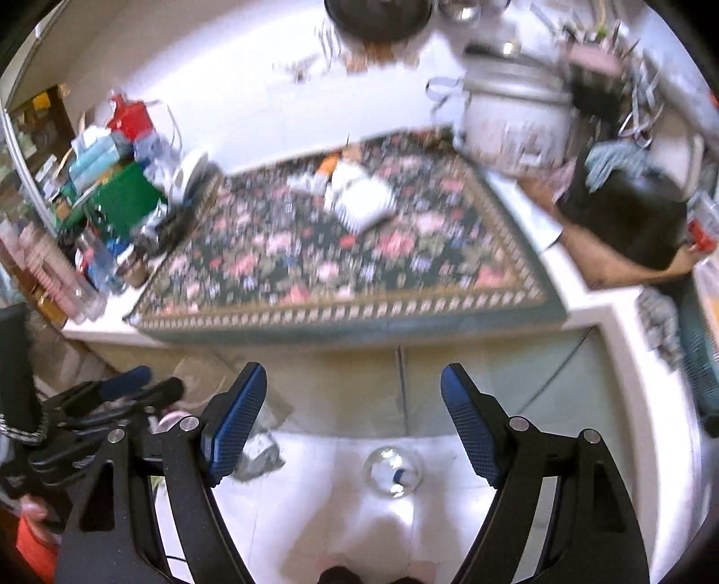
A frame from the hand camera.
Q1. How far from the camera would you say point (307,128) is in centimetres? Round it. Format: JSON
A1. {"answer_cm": 64}

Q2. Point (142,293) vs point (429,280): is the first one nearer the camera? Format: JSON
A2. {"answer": false}

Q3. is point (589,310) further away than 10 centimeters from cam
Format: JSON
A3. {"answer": true}

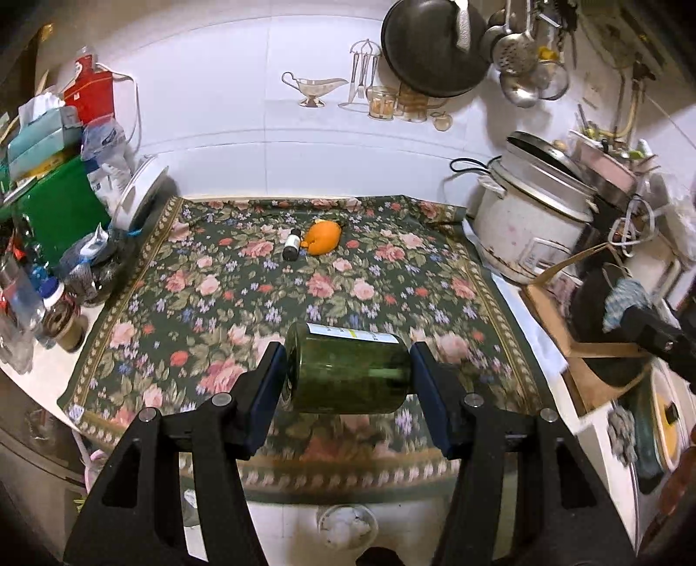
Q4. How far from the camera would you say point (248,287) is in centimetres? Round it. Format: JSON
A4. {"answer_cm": 41}

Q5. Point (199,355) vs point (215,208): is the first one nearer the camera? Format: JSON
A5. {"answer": true}

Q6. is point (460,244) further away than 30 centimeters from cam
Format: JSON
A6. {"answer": true}

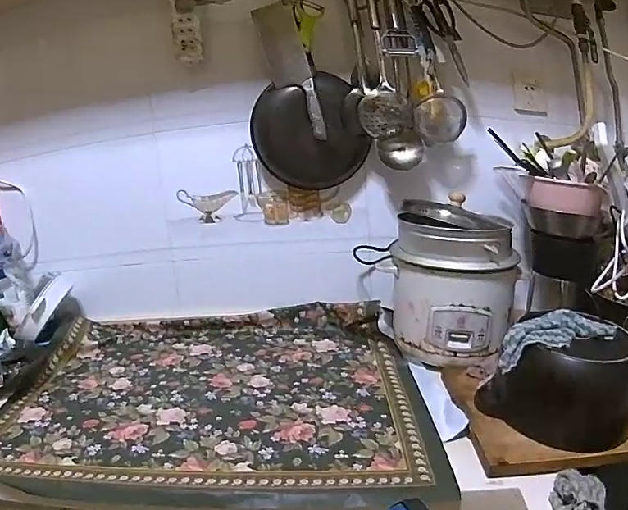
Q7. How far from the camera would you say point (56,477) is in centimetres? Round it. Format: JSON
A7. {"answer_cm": 58}

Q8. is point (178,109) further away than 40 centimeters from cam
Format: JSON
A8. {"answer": true}

